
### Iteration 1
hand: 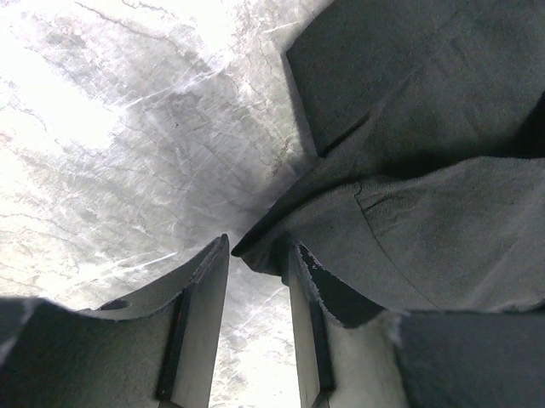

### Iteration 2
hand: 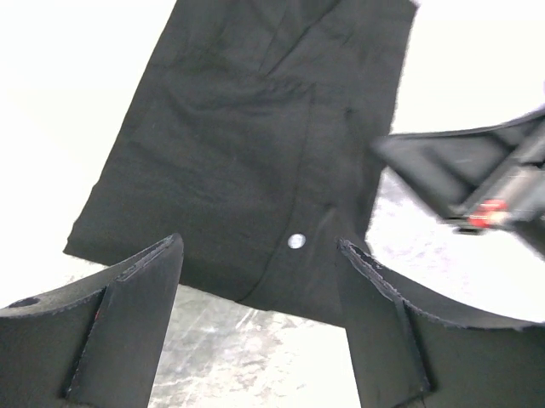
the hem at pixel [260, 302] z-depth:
27.5 centimeters
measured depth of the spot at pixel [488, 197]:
21.3 centimeters
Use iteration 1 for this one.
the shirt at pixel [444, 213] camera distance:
18.8 centimeters
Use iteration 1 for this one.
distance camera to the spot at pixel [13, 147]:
12.1 centimeters
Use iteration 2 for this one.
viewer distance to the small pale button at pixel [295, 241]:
27.8 centimeters
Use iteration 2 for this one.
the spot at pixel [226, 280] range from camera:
26.1 centimeters
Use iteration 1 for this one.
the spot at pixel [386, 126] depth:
15.9 centimeters
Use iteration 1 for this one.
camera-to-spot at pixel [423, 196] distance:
17.9 centimeters
